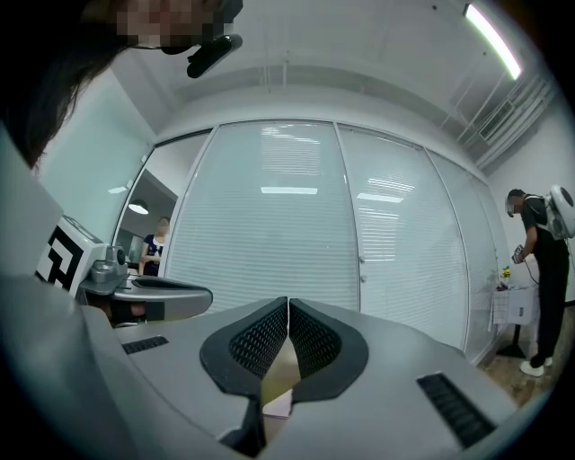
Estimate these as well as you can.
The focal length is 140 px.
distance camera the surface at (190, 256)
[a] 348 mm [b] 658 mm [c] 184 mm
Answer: b
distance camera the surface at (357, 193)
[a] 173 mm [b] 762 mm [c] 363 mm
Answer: b
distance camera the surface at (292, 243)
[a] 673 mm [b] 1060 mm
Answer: a
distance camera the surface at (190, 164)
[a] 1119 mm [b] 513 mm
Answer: a
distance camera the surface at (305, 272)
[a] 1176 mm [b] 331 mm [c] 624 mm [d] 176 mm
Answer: c
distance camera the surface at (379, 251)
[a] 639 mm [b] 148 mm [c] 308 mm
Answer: a
